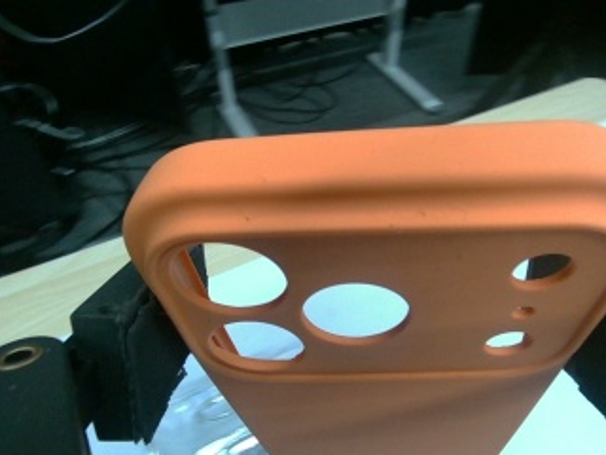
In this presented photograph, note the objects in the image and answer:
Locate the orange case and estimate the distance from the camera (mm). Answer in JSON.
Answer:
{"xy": [402, 285], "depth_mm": 58}

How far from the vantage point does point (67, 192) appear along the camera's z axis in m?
1.318

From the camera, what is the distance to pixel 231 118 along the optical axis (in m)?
1.612

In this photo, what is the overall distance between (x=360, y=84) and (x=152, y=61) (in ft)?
3.004

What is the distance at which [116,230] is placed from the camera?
128.9cm

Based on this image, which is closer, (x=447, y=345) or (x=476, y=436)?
(x=447, y=345)

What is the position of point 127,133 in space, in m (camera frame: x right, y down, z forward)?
(-0.654, -0.352, 1.584)

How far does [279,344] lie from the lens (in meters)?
0.291

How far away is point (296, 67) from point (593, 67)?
3.925 ft

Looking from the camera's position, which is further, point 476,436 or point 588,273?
point 476,436

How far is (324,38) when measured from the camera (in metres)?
2.094

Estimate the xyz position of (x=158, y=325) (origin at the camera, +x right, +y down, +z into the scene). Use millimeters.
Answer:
(-26, 18, 76)

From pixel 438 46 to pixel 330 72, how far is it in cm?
60.6

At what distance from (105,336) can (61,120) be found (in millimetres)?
1539

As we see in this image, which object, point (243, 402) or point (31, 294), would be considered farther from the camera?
point (31, 294)

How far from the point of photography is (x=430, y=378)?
76 millimetres

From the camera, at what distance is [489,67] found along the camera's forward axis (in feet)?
4.941

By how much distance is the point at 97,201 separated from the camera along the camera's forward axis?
136.4 cm
